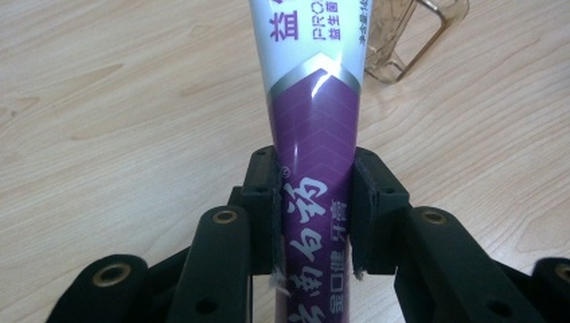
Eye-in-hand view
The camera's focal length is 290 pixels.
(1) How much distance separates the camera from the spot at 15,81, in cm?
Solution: 24.8 cm.
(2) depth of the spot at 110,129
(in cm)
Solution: 23.2 cm.
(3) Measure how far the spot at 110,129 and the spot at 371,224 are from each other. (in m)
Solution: 0.228 m.
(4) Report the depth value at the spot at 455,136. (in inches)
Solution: 9.0 in.
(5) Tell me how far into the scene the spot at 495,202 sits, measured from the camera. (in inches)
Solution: 8.3 in.
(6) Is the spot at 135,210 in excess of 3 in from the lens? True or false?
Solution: True.
